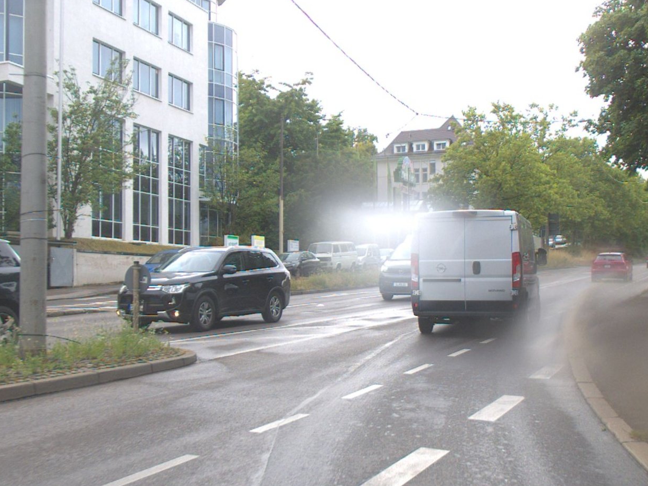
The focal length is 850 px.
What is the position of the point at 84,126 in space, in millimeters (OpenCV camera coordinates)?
(-11552, -5368, 41137)

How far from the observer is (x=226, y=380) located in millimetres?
10360

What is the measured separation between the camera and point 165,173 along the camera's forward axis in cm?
4796

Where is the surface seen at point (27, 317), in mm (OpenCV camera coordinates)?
(-3645, 873, 10458)

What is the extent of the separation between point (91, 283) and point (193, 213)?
52.3 ft

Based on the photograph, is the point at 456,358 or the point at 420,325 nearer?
the point at 456,358

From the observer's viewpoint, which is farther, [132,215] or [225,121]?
[225,121]

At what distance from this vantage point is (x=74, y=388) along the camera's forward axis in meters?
9.57

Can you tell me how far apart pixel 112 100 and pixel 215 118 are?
1896 cm

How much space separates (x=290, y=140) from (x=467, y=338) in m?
51.4

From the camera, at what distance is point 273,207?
172 ft

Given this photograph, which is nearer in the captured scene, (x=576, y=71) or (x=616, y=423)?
(x=616, y=423)

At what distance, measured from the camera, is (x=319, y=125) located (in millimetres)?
64881

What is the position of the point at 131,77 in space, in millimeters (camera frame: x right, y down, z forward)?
(-10184, -8319, 45052)

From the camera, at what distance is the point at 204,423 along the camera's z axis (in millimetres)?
7776

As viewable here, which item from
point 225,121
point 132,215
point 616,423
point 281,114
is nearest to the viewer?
point 616,423

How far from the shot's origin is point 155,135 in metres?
47.5

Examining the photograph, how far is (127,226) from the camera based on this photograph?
4428 cm

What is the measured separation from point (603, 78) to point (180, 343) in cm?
1633

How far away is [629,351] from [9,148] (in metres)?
29.2

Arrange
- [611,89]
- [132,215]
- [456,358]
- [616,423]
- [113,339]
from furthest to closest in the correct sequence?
[132,215] → [611,89] → [456,358] → [113,339] → [616,423]

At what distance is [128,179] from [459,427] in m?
30.7

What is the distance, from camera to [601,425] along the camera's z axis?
7.87m
